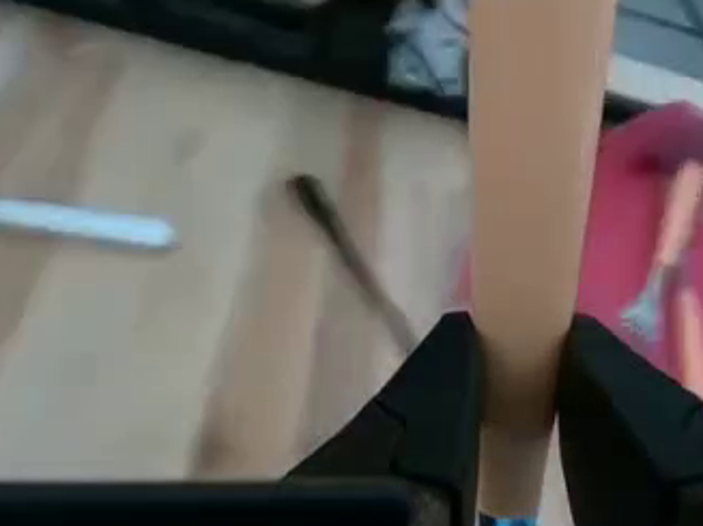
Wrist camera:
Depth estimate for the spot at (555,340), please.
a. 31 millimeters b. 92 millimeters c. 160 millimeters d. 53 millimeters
b.

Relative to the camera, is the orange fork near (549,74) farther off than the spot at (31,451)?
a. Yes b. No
b.

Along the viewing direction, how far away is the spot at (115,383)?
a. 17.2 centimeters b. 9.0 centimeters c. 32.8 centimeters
c.

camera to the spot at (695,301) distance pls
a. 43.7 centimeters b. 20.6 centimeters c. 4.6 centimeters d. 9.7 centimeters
a.

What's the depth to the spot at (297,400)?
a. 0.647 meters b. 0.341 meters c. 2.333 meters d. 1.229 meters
b.

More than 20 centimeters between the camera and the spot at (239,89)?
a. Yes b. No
a.

